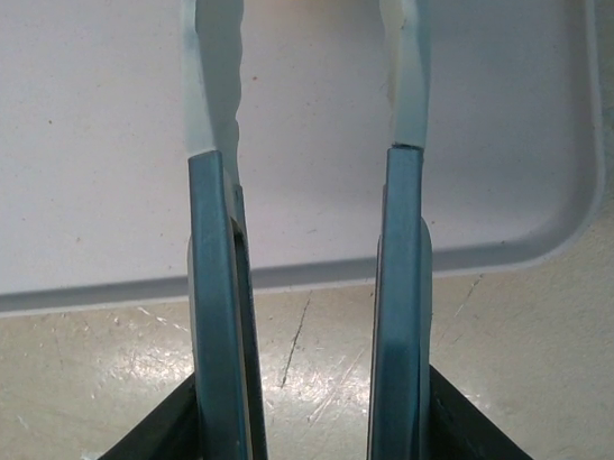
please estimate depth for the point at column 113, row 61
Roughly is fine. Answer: 0.20 m
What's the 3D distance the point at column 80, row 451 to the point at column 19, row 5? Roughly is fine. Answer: 0.22 m
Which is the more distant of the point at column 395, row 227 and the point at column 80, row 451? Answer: the point at column 80, row 451
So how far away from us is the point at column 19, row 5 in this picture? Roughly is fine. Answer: 0.20 m
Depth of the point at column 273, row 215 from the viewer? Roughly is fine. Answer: 0.19 m
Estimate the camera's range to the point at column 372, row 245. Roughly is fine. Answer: 0.19 m
